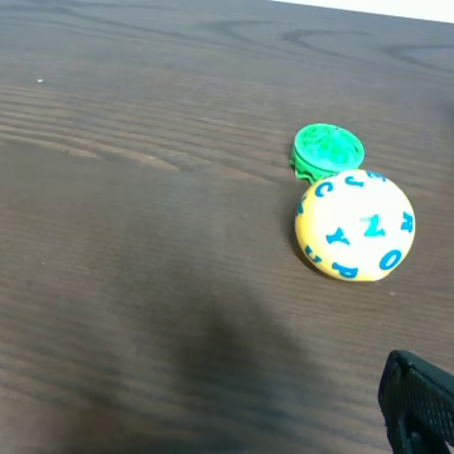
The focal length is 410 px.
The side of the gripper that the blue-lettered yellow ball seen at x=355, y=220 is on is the right.
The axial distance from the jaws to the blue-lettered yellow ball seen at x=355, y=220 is 12.4 cm.
